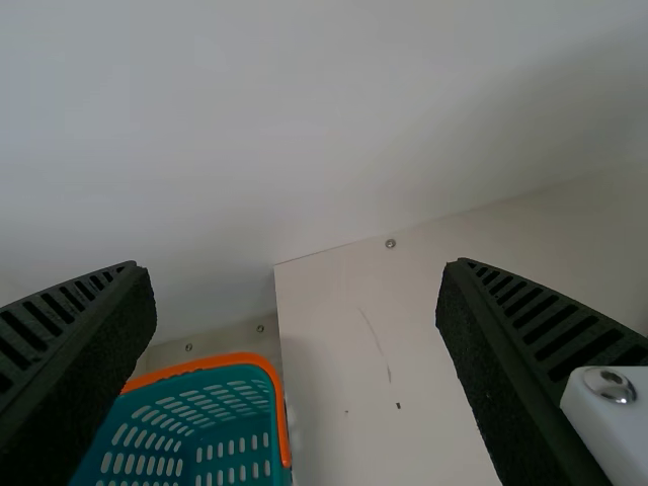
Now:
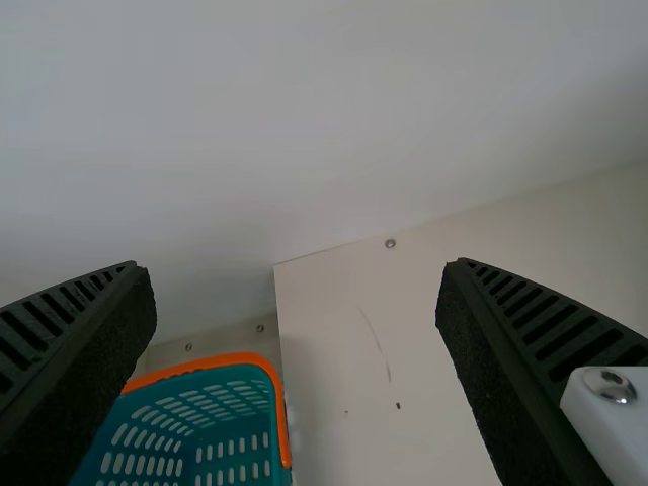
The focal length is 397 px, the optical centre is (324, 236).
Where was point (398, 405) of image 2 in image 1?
[398, 405]
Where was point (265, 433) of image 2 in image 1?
[266, 433]
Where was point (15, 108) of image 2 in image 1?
[16, 109]
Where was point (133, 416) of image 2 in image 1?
[133, 416]
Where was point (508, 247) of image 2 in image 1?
[508, 247]
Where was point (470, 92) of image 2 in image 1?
[469, 93]
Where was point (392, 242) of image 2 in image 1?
[392, 242]
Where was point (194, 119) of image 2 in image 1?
[195, 120]
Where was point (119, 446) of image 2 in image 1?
[120, 445]
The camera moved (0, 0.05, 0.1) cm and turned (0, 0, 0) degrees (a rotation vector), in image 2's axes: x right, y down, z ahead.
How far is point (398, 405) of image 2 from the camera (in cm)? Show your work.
In image 1: (398, 405)
Lens distortion: small
With the camera's turn undone = (398, 405) rotated by (0, 0, 0) degrees = (398, 405)
Disparity in x = 398 - 398 = 0 px, too small to triangulate
Estimated depth ≈ 42.7 cm
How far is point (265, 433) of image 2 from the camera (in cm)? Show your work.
In image 1: (266, 433)
Lens distortion: small
With the camera's turn undone = (266, 433) rotated by (0, 0, 0) degrees = (266, 433)
Disparity in x = 266 - 265 = 1 px, too small to triangulate
Estimated depth ≈ 58.2 cm
